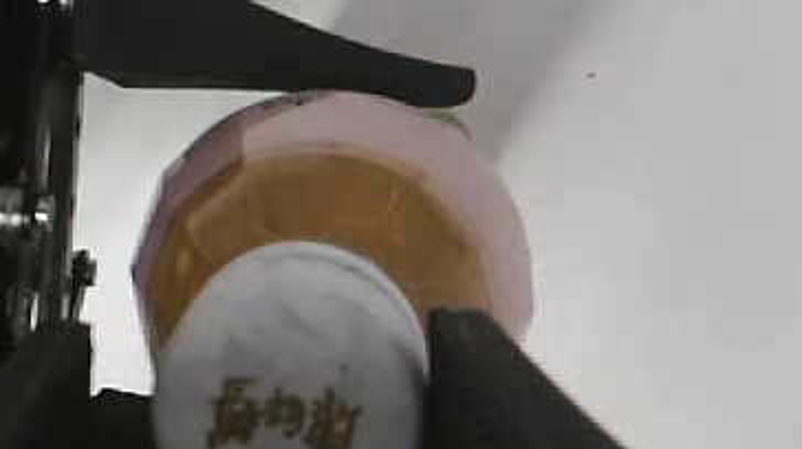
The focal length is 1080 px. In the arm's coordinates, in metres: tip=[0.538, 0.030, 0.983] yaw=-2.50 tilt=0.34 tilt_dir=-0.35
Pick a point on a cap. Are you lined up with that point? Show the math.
Cap: pixel (289, 425)
Going straight down, the gripper lands at: (258, 398)
Offset right in the picture ≈ 0.006 m
Offset up in the picture ≈ 0.001 m
Picture right, in the arm's axes = (cos(yaw), sin(yaw)) = (cos(-2.50), sin(-2.50)) = (-0.801, -0.598)
Picture up, in the arm's axes = (-sin(yaw), cos(yaw)) = (0.598, -0.801)
Move = offset right × picture right + offset up × picture up = 0.006 × (-0.801, -0.598) + 0.001 × (0.598, -0.801) = (-0.004, -0.004) m
Goal = tip + move = (0.538, 0.030) + (-0.004, -0.004) = (0.534, 0.026) m
Length of the move = √((-0.004)² + (-0.004)²) = 0.006 m
Lined up (within 0.02 m)? 0.006 < 0.02, so yes
